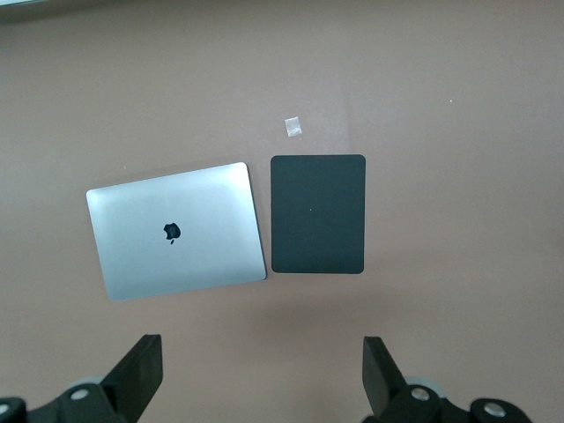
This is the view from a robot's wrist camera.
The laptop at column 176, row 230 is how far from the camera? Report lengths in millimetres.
Close to 608 millimetres.
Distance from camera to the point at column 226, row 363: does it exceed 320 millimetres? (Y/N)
Y
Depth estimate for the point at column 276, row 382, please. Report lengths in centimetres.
Estimated at 63.3 centimetres.
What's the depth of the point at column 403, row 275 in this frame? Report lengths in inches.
Its depth is about 23.4 inches.
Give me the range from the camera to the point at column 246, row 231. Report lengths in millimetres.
598 millimetres or so.
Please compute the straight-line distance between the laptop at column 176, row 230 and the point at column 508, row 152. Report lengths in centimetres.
Roughly 58.0 centimetres.
